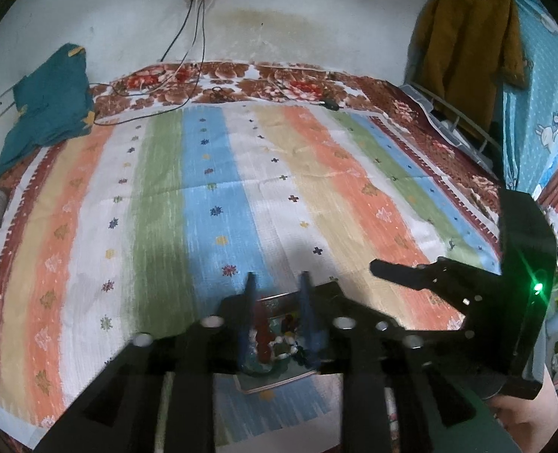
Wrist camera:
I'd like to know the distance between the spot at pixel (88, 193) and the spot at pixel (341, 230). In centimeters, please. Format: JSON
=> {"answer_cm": 50.3}
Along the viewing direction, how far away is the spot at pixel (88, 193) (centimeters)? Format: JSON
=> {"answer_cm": 34.1}
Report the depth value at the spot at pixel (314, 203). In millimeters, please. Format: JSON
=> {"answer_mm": 425}
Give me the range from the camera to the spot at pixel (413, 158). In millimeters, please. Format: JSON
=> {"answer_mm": 685}
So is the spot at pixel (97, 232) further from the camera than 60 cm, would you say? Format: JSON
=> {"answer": false}
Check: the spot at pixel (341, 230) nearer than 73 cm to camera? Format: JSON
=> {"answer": true}
